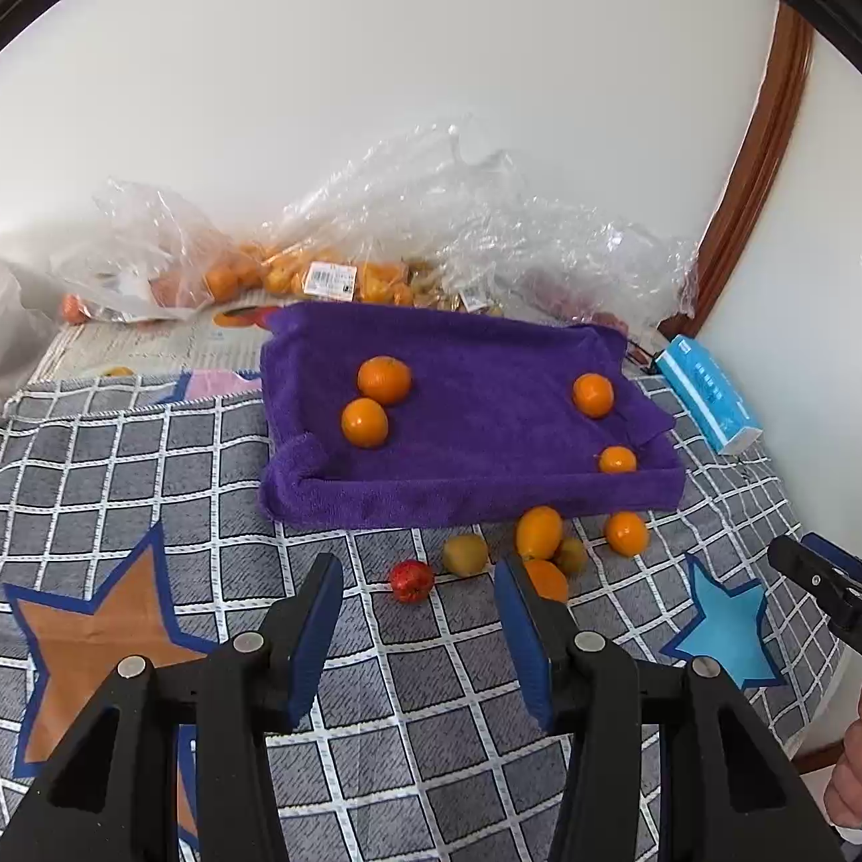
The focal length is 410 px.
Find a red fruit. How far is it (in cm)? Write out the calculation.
Position in the image: (409, 579)
Endpoints: (391, 587), (433, 573)
Apparent size = √((433 − 391)² + (587 − 573)²) = 44 px
Physical size ≈ 2.4 cm
Distance = focal length × physical size / apparent size = 410 × 2.4 / 44 = 22.4 cm
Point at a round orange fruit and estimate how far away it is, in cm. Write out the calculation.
Position in the image: (365, 423)
Endpoints: (364, 398), (364, 447)
Apparent size = 447 − 398 = 49 px
Physical size ≈ 3.3 cm
Distance = focal length × physical size / apparent size = 410 × 3.3 / 49 = 27.6 cm
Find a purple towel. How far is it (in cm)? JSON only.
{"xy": [490, 438], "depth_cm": 31.9}
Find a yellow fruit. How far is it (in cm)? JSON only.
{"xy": [538, 534], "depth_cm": 24.7}
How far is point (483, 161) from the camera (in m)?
0.40
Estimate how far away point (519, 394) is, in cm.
36.6
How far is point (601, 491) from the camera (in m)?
0.28
